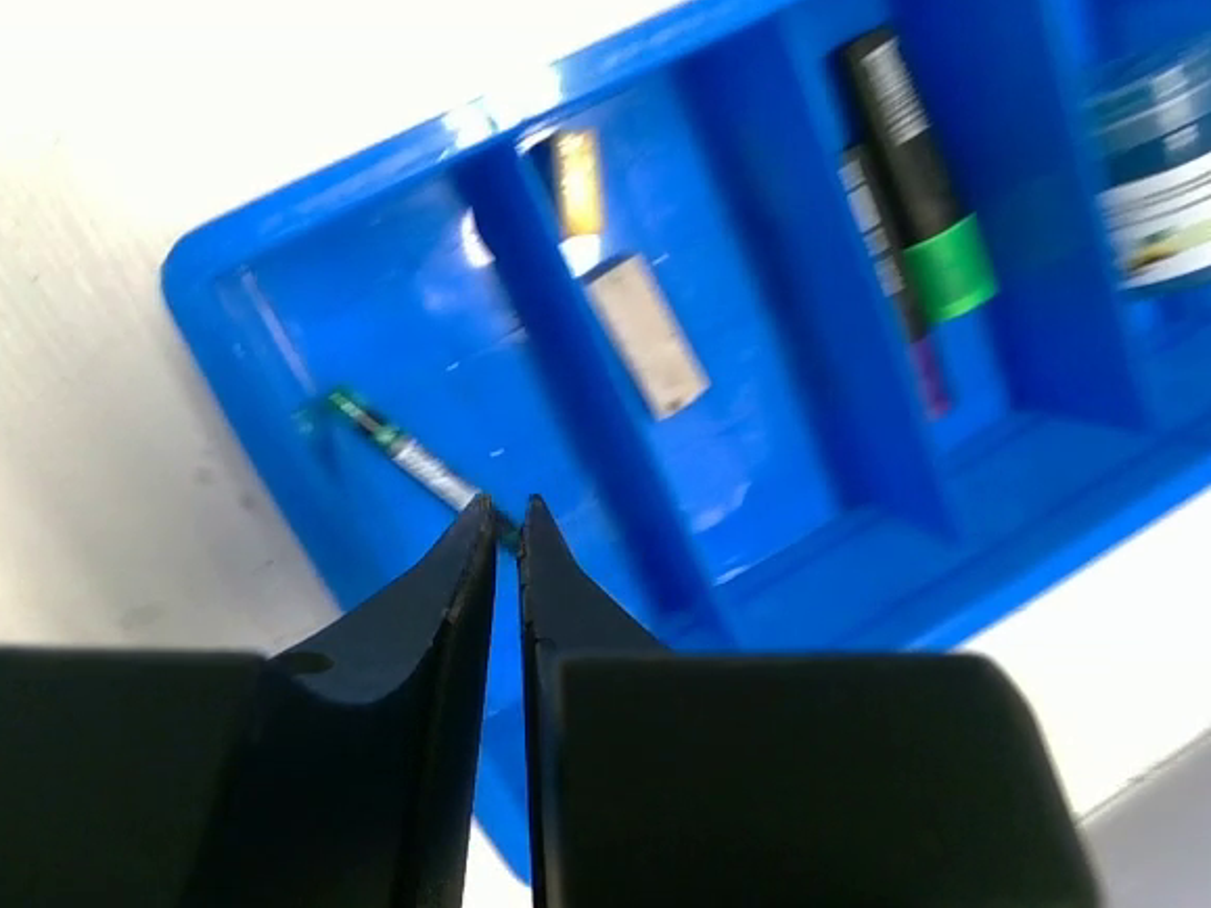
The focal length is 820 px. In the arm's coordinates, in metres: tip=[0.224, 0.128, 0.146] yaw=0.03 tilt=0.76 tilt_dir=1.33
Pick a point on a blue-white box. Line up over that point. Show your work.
Blue-white box: at (1159, 160)
Going straight down, the gripper lands at: (429, 410)
Gap right in the picture ≈ 0.221 m
Gap up in the picture ≈ 0.081 m
Picture right, in the arm's axes = (cos(yaw), sin(yaw)) = (cos(0.03), sin(0.03)) = (1.000, 0.030)
Picture up, in the arm's axes = (-sin(yaw), cos(yaw)) = (-0.030, 1.000)
Move = gap right * picture right + gap up * picture up = 0.221 * (1.000, 0.030) + 0.081 * (-0.030, 1.000) = (0.219, 0.088) m
Goal = tip + move = (0.224, 0.128) + (0.219, 0.088) = (0.443, 0.216) m
Length of the move = sqrt(0.219^2 + 0.088^2) = 0.236 m
Already lined up (within 0.02 m)? 0.236 >= 0.02, so no
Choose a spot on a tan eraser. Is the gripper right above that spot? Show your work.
Tan eraser: at (643, 337)
Going straight down, the gripper lands at: (429, 410)
Gap right in the picture ≈ 0.070 m
Gap up in the picture ≈ 0.024 m
Picture right, in the arm's axes = (cos(yaw), sin(yaw)) = (cos(0.03), sin(0.03)) = (1.000, 0.030)
Picture up, in the arm's axes = (-sin(yaw), cos(yaw)) = (-0.030, 1.000)
Move = gap right * picture right + gap up * picture up = 0.070 * (1.000, 0.030) + 0.024 * (-0.030, 1.000) = (0.069, 0.026) m
Goal = tip + move = (0.224, 0.128) + (0.069, 0.026) = (0.293, 0.154) m
Length of the move = sqrt(0.069^2 + 0.026^2) = 0.074 m
Lined up (within 0.02 m)? 0.074 >= 0.02, so no
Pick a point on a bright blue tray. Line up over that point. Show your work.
Bright blue tray: at (218, 296)
Going straight down, the gripper lands at: (429, 410)
Gap right in the picture ≈ -0.054 m
Gap up in the picture ≈ 0.038 m
Picture right, in the arm's axes = (cos(yaw), sin(yaw)) = (cos(0.03), sin(0.03)) = (1.000, 0.030)
Picture up, in the arm's axes = (-sin(yaw), cos(yaw)) = (-0.030, 1.000)
Move = gap right * picture right + gap up * picture up = -0.054 * (1.000, 0.030) + 0.038 * (-0.030, 1.000) = (-0.055, 0.036) m
Goal = tip + move = (0.224, 0.128) + (-0.055, 0.036) = (0.169, 0.164) m
Length of the move = sqrt((-0.055)^2 + 0.036^2) = 0.066 m
Already lined up (within 0.02 m)? 0.066 >= 0.02, so no
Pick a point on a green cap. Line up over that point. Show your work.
Green cap: at (952, 273)
Going straight down, the gripper lands at: (429, 410)
Gap right in the picture ≈ 0.184 m
Gap up in the picture ≈ 0.046 m
Picture right, in the arm's axes = (cos(yaw), sin(yaw)) = (cos(0.03), sin(0.03)) = (1.000, 0.030)
Picture up, in the arm's axes = (-sin(yaw), cos(yaw)) = (-0.030, 1.000)
Move = gap right * picture right + gap up * picture up = 0.184 * (1.000, 0.030) + 0.046 * (-0.030, 1.000) = (0.183, 0.052) m
Goal = tip + move = (0.224, 0.128) + (0.183, 0.052) = (0.407, 0.180) m
Length of the move = sqrt(0.183^2 + 0.052^2) = 0.190 m
Already lined up (within 0.02 m)? 0.190 >= 0.02, so no
